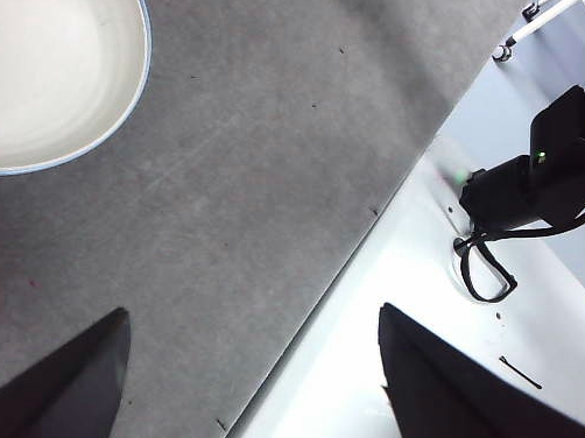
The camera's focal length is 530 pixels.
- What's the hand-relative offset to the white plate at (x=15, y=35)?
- Left by 14.1 centimeters, up by 4.9 centimeters and forward by 21.8 centimeters.
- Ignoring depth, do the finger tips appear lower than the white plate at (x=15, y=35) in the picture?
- Yes.
